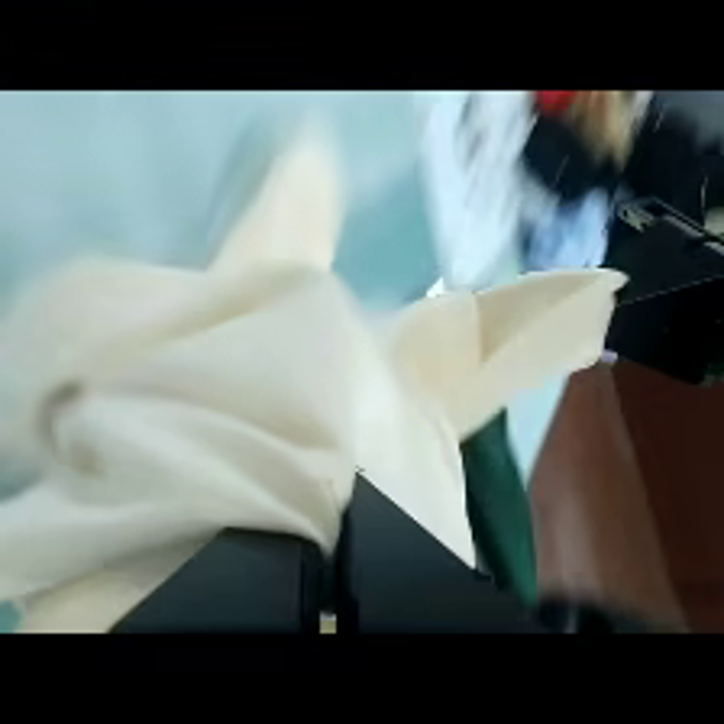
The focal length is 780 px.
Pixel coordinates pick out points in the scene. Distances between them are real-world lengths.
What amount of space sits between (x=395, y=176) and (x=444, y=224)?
6.2 centimetres

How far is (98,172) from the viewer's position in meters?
0.42

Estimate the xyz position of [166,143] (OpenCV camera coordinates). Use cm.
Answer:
(-10.1, -13.7, 46.0)

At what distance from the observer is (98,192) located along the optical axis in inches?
16.38

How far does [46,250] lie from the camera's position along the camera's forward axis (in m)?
0.39

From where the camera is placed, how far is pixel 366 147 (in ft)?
2.03

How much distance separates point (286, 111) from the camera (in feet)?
1.81

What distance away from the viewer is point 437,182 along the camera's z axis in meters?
0.67

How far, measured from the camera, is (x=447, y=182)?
67.4 centimetres

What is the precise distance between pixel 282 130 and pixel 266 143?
2.3 cm

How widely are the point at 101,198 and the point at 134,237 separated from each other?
2.8 centimetres

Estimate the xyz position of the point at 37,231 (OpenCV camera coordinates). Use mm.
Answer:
(-148, -71, 384)

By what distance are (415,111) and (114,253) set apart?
0.35 metres

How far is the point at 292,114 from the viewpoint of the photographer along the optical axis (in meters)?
0.56

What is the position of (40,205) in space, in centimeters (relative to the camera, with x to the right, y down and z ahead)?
(-14.8, -8.4, 38.6)

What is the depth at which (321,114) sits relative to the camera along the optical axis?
58.1 centimetres
